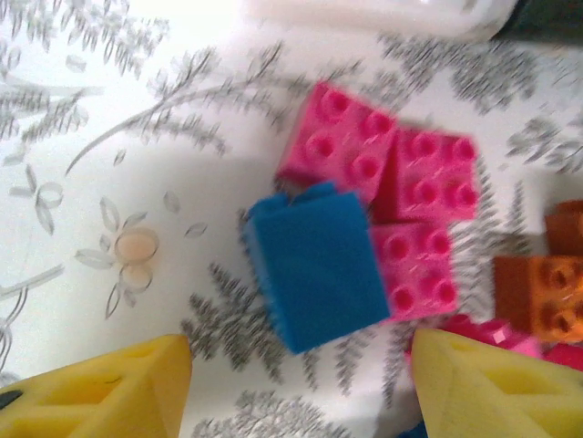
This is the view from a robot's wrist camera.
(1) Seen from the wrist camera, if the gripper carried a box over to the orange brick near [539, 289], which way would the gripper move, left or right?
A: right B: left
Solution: A
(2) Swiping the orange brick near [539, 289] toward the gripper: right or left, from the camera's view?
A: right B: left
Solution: B
